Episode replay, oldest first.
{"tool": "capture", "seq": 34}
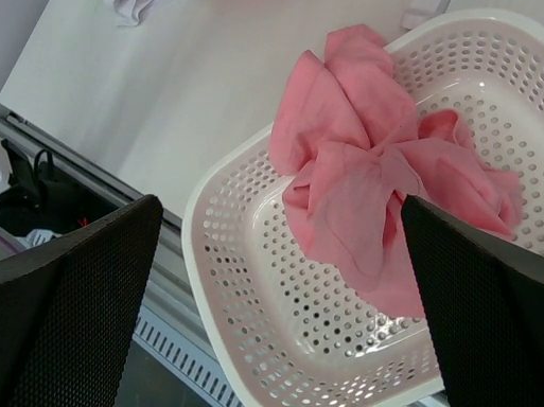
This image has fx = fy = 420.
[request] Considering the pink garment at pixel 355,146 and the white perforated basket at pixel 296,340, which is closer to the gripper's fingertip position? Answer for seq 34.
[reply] the pink garment
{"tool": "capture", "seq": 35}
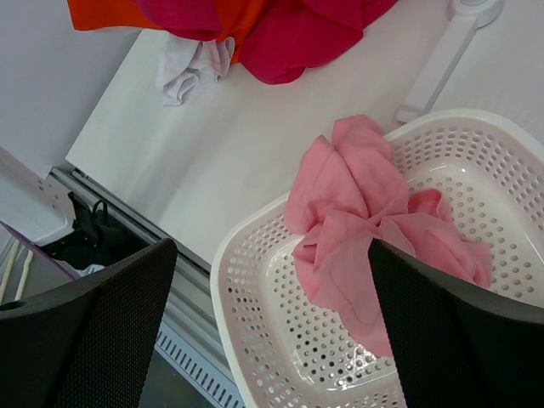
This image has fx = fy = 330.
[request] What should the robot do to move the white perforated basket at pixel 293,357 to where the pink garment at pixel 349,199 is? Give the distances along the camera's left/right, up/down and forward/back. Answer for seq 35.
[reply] right 54 millimeters; up 187 millimeters; back 56 millimeters
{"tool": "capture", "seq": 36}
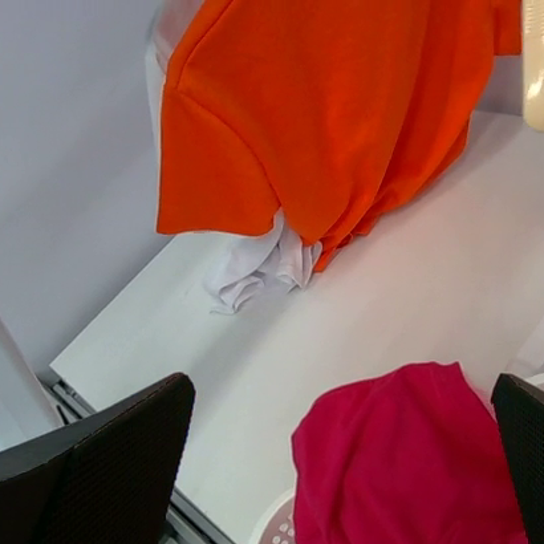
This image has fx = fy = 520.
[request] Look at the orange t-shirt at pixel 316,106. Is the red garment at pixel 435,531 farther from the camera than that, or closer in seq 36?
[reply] closer
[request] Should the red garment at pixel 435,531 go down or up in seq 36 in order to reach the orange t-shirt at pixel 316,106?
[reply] up
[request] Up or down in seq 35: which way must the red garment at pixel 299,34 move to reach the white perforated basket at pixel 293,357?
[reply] down
